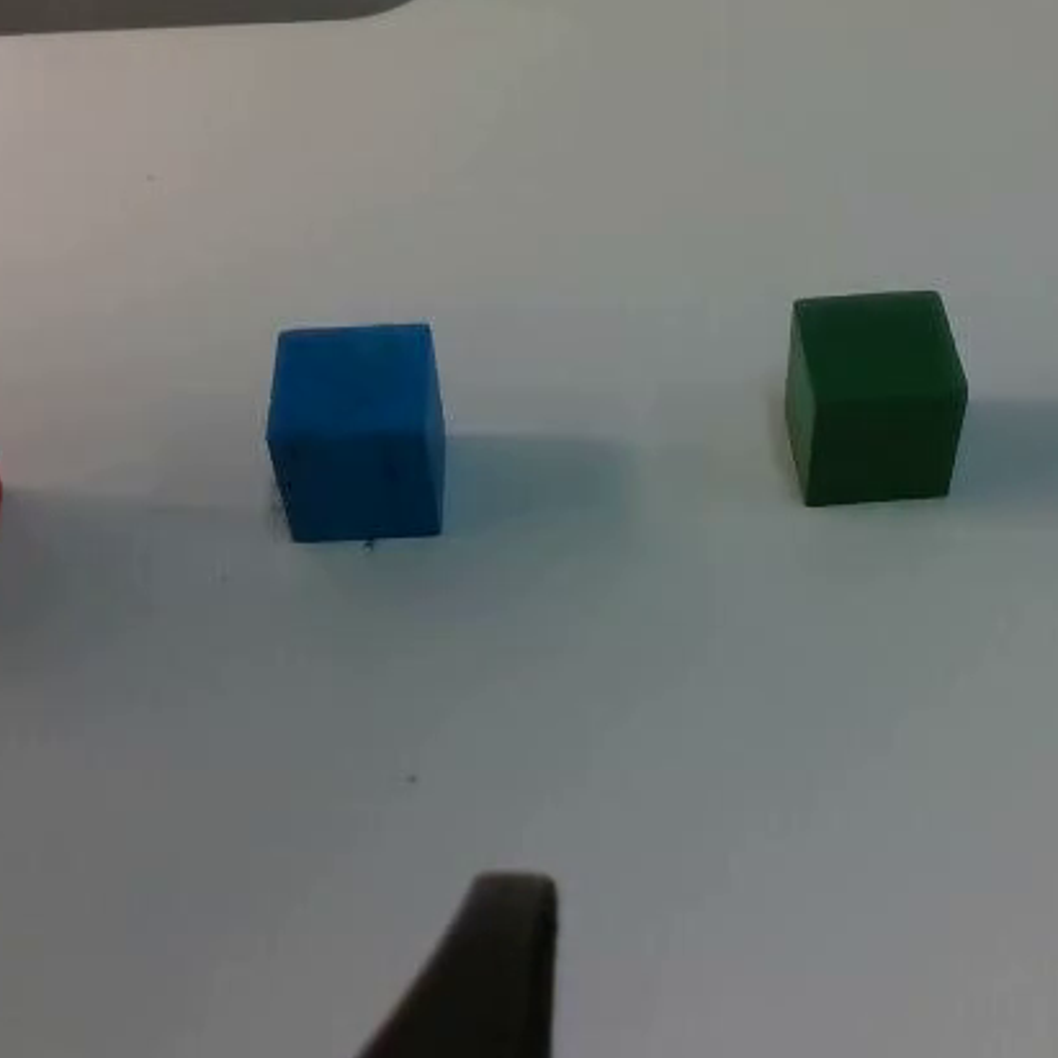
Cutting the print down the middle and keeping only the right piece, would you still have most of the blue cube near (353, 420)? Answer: No.
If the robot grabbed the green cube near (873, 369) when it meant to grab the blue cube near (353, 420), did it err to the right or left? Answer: Right.
